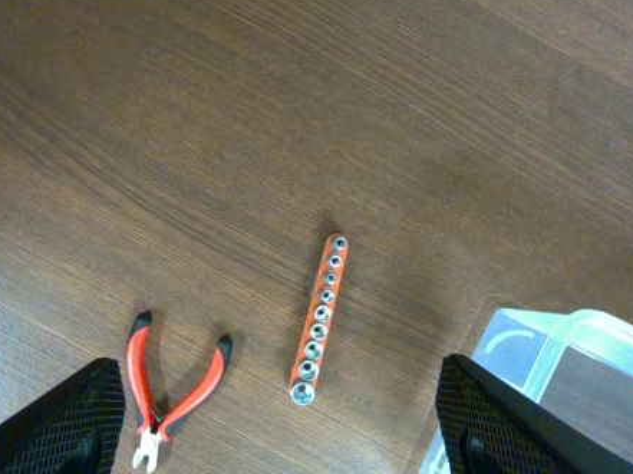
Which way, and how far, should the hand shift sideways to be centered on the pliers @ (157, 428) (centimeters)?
Left: 9 centimeters
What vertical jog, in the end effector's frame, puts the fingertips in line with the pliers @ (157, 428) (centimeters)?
Down: 20 centimeters
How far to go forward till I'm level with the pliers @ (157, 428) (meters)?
~0.15 meters
